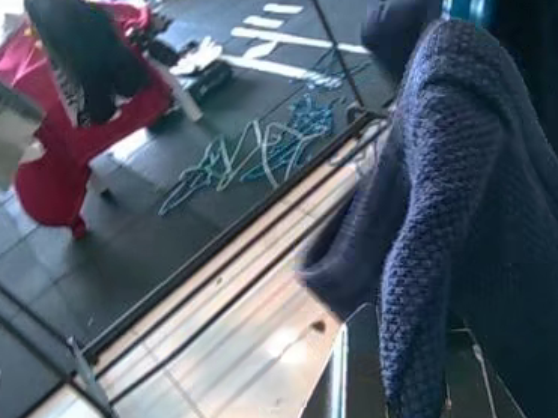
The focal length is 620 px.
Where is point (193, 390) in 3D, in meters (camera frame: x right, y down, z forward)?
(-0.181, 0.390, 1.329)

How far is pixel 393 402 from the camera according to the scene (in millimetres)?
71

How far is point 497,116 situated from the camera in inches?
3.40

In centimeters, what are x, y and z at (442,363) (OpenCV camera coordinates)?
(2.0, 1.9, 7.4)

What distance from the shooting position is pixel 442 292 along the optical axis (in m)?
0.077

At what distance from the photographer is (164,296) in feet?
5.305

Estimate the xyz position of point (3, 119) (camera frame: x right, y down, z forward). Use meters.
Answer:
(-0.401, -0.131, 0.966)

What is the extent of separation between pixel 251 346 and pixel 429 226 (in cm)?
130.8

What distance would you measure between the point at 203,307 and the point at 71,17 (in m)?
0.739

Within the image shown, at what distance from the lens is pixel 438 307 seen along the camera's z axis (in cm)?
7.6

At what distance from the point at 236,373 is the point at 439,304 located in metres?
1.282

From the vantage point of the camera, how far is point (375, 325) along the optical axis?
81 millimetres

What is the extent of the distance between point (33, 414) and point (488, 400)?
1663 mm

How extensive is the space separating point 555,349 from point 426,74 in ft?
0.176

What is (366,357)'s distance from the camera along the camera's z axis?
77 mm

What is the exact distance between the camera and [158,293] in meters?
1.609

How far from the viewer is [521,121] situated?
9.4 cm
